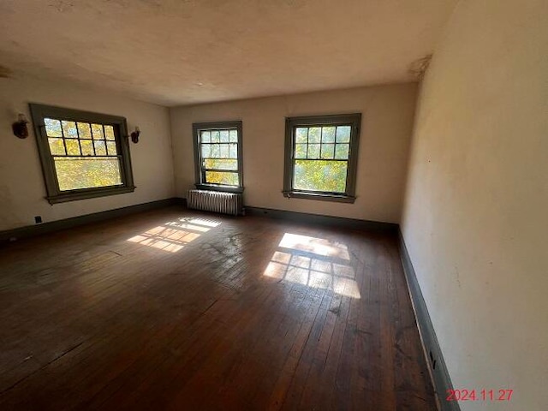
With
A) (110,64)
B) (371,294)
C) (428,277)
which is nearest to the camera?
(428,277)

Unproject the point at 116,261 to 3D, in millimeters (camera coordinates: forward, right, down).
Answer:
(2977, -2096, 748)

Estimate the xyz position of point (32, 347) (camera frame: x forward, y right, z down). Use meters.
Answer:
(1.67, -1.81, 1.06)

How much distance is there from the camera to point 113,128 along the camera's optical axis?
4785mm

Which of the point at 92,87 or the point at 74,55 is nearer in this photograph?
the point at 74,55

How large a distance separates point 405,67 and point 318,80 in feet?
3.93

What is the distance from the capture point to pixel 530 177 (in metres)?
0.76

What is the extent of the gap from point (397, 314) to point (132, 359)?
2.20 metres

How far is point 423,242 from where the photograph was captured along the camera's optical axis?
2160 mm

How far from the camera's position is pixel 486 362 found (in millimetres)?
907

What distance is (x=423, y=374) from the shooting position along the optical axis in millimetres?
1497

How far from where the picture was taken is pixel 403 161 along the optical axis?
12.7ft

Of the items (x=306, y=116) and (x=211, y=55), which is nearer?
(x=211, y=55)

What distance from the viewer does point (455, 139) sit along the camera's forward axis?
1.50 metres

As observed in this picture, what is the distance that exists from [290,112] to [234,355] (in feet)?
13.7

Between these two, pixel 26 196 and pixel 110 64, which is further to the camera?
pixel 26 196

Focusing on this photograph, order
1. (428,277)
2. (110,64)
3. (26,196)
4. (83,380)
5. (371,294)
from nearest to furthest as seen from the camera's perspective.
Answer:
(83,380) < (428,277) < (371,294) < (110,64) < (26,196)

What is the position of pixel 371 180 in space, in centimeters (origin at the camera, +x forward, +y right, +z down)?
(414, 180, -47)

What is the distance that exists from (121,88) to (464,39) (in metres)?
5.03

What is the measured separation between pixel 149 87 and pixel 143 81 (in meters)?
0.35

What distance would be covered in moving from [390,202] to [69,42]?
496 cm

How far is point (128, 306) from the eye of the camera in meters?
2.11

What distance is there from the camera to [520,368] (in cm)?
71
